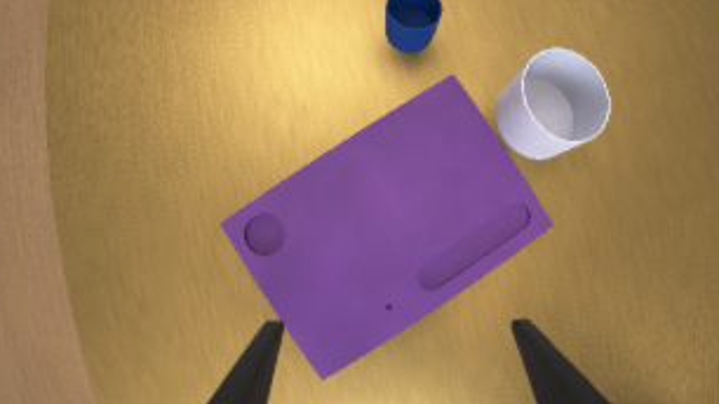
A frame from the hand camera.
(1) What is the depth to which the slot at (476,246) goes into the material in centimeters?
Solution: 0.5
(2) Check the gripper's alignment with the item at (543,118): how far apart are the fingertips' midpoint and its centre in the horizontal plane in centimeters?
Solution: 16.3
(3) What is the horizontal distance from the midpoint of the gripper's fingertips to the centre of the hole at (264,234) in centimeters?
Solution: 8.6
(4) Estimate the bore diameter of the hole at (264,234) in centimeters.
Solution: 2.8
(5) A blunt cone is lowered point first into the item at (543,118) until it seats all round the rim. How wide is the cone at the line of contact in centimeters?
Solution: 6.0
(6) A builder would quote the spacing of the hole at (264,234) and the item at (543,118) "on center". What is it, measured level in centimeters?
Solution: 20.9
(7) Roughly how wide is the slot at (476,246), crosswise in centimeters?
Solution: 1.8
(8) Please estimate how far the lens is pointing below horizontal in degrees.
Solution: 85
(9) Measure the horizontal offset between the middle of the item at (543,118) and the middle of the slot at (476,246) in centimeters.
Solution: 10.5
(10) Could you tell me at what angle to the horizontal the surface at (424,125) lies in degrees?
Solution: 0
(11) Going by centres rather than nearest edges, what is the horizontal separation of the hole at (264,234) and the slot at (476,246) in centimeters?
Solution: 14.1
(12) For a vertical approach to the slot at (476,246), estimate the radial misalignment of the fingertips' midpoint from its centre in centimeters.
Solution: 6.6
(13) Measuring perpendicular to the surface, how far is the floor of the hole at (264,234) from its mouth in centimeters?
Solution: 0.7
